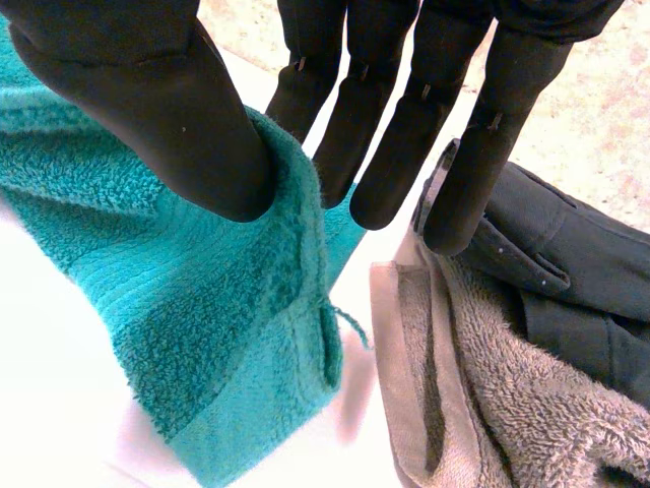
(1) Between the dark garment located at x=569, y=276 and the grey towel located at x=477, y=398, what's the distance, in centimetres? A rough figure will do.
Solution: Around 7 cm
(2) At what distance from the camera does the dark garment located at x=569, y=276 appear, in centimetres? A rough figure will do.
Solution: Around 17 cm
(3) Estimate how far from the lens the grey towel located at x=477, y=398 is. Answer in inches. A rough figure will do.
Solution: Around 7 in
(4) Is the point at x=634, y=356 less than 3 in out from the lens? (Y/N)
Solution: N
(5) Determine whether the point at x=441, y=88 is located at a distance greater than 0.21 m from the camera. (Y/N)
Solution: N
